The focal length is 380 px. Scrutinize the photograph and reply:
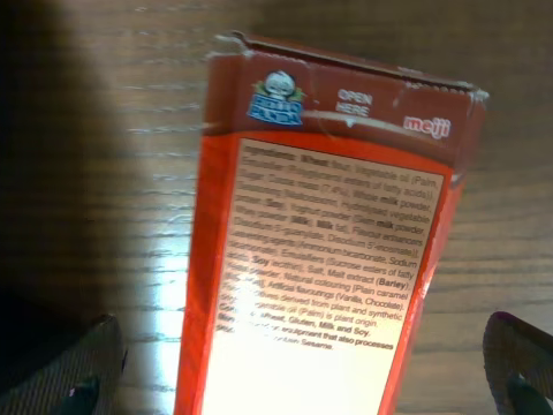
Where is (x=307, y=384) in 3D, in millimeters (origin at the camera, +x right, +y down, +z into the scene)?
(9, 51, 108)

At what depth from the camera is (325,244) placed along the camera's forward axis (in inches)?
3.82

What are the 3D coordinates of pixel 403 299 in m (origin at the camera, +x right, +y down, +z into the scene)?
(0.035, 0.025, 0.100)

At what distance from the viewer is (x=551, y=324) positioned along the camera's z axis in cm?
14.8

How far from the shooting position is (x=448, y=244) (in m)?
0.142

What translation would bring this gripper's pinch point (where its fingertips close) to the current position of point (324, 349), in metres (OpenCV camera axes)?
(0.008, 0.006, 0.010)

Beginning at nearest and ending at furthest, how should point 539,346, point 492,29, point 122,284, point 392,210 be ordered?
point 539,346, point 392,210, point 492,29, point 122,284

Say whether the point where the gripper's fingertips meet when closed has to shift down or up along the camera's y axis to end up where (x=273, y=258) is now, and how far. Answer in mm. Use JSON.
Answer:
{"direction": "up", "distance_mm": 21}

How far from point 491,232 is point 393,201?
0.235 feet

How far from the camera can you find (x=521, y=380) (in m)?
0.078

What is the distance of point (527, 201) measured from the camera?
136 mm

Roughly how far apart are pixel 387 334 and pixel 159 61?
0.382 feet

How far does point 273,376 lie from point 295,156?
0.063 metres

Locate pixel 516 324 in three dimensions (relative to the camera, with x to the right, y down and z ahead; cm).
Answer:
(5.4, 2.6, 8.1)

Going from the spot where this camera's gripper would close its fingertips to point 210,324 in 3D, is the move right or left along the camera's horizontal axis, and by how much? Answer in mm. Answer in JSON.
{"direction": "left", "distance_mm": 23}

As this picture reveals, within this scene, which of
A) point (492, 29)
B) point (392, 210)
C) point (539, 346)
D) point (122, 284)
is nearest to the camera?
point (539, 346)

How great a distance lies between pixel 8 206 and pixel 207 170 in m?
0.102

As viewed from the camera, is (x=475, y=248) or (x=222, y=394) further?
(x=475, y=248)

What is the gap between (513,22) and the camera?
0.401 feet

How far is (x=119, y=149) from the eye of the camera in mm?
141

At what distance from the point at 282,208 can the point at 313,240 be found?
1.2cm

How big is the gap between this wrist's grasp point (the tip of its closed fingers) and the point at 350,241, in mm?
29

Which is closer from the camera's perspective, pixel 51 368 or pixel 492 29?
pixel 51 368

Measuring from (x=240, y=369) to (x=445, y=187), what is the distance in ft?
0.247

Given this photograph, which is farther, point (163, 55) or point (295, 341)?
point (163, 55)

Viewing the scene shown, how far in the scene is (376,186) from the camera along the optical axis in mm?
93

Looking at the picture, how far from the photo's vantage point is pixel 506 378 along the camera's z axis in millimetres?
83
